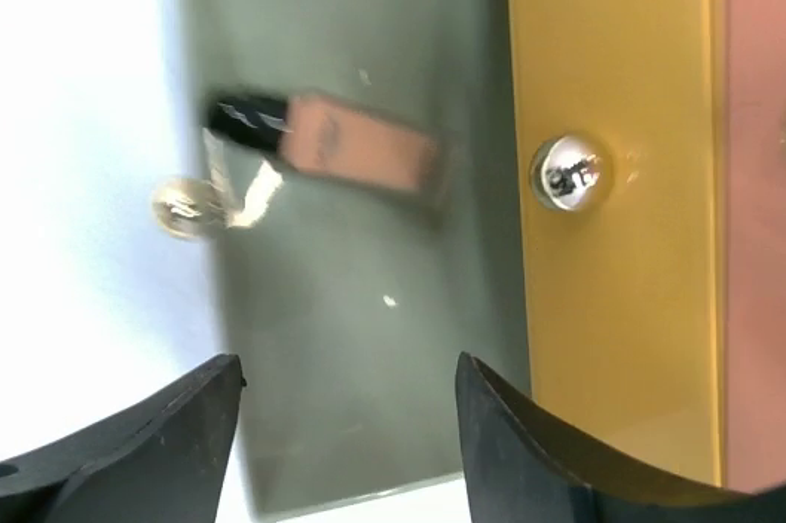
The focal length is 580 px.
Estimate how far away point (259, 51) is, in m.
0.26
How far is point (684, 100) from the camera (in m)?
0.13
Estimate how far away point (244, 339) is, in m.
0.28
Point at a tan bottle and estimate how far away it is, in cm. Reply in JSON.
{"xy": [320, 134], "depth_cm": 22.8}
